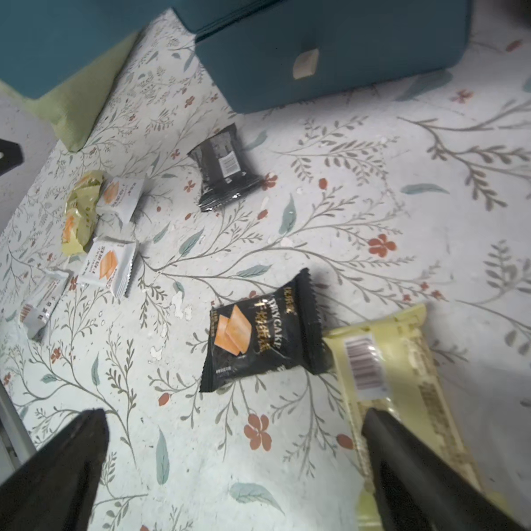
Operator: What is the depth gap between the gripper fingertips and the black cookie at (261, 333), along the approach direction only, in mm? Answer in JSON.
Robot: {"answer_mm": 77}
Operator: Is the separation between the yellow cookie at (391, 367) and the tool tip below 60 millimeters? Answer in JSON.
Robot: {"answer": false}
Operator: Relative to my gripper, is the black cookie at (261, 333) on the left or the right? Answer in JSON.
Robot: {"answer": "right"}
